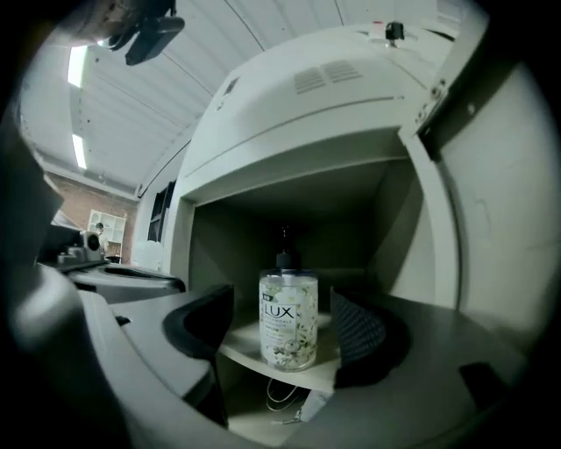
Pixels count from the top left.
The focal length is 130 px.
Question: distance camera the point at 259,233
Answer: 35.8 cm

Question: distance camera the point at 211,244
Answer: 22.7 cm

Question: distance camera the point at 308,235
Answer: 47.3 cm

